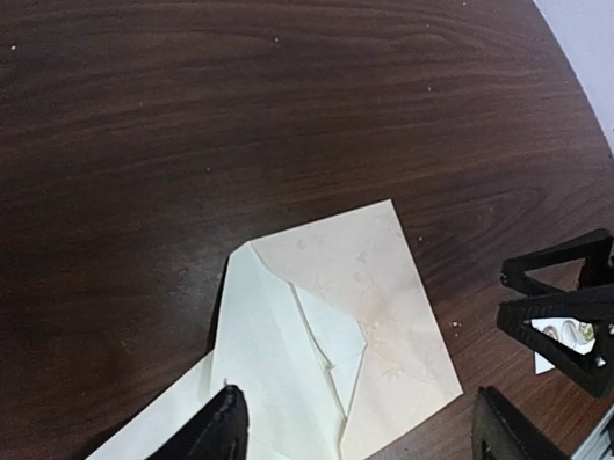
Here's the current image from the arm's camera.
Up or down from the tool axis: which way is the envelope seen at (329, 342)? down
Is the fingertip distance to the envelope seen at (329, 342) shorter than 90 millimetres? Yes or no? no
